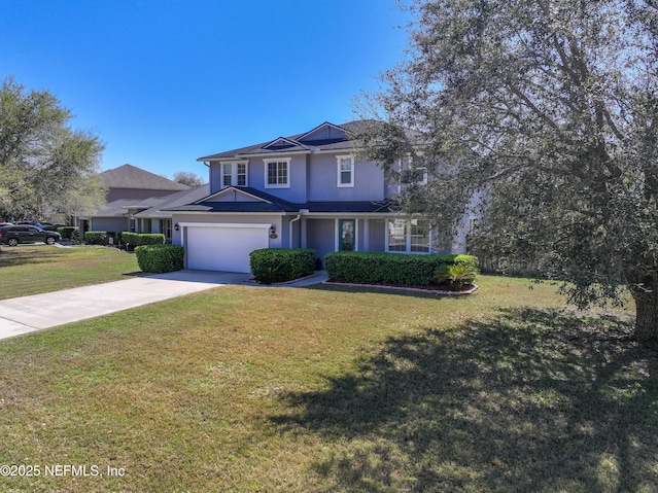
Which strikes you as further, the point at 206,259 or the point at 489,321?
the point at 206,259

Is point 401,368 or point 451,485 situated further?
point 401,368

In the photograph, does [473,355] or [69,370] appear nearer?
[69,370]

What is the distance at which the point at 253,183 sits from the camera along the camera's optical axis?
60.4ft

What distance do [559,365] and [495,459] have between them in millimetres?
3338

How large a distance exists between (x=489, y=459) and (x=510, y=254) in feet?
14.7

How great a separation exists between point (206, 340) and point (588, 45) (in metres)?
7.99

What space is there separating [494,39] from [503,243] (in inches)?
139

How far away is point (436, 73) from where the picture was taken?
699 centimetres

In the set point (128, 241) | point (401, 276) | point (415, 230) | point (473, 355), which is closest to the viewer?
point (473, 355)

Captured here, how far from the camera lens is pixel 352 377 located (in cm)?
540

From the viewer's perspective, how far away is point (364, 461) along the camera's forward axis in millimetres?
3466

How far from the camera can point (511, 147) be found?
6.53 metres

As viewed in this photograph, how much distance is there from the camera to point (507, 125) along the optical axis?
6536mm

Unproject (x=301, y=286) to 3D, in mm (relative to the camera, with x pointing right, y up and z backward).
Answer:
(-969, -1394, -12858)

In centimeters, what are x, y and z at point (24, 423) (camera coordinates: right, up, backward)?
(-328, -191, -398)

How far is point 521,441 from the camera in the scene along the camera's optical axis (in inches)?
152

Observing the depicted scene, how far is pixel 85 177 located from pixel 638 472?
94.9ft

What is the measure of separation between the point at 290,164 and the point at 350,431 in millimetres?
14800

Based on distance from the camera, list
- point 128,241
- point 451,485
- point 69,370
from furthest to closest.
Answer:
point 128,241 > point 69,370 > point 451,485

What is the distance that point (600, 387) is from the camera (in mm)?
5229

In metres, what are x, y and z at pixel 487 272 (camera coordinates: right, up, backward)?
(7.26, -1.18, -16.98)

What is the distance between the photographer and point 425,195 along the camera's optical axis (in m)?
7.61
